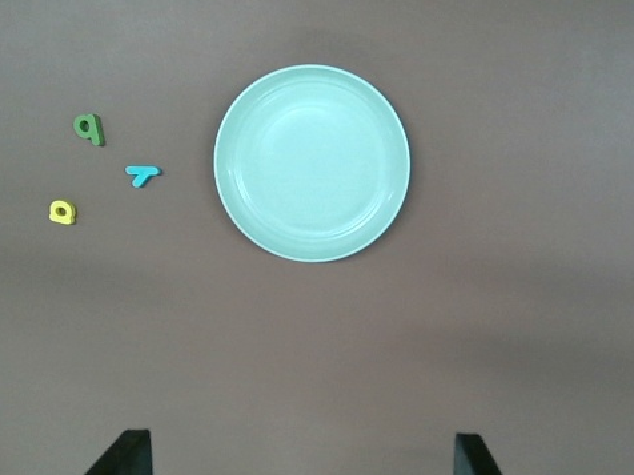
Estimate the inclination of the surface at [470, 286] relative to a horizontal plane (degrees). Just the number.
0
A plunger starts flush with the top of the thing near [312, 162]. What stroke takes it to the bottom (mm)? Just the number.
18
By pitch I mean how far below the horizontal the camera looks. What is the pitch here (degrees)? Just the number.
77
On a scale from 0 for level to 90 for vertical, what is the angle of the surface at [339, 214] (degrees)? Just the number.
2
